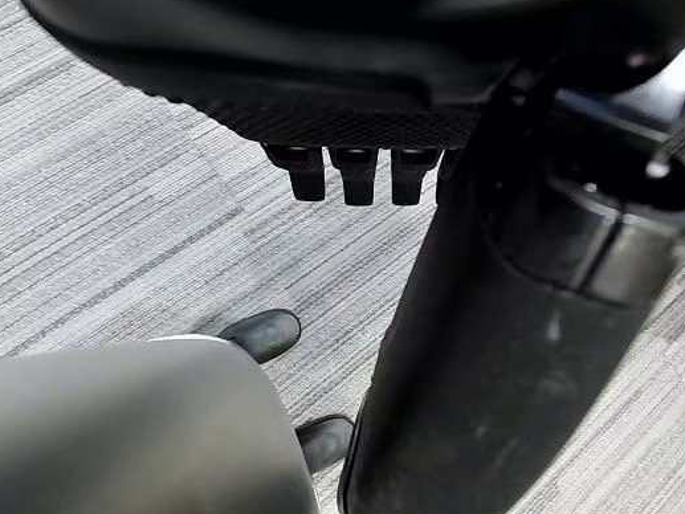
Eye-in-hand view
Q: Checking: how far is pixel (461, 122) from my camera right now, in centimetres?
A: About 6.5 centimetres.
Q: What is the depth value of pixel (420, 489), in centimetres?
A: About 6.7 centimetres.
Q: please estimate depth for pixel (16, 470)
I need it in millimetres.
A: About 121 millimetres.
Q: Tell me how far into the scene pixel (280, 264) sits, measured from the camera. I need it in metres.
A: About 0.604 metres.
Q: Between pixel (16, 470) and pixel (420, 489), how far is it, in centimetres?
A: About 11.5 centimetres.
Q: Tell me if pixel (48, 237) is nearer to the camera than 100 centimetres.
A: Yes.
